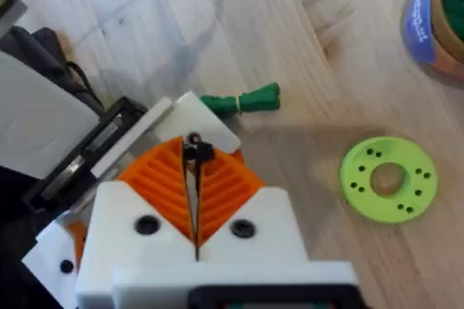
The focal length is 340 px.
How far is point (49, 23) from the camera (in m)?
0.445
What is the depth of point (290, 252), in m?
0.127
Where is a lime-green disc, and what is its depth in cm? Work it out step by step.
Position in the image: (395, 208)
Endpoints: (388, 137), (388, 223)
Span in pixels = 223 - 137 = 86 px
True span ≈ 8.7 cm
Depth = focal length * true span / span in pixels = 340 * 8.7 / 86 = 34.4 cm
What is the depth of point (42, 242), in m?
0.247
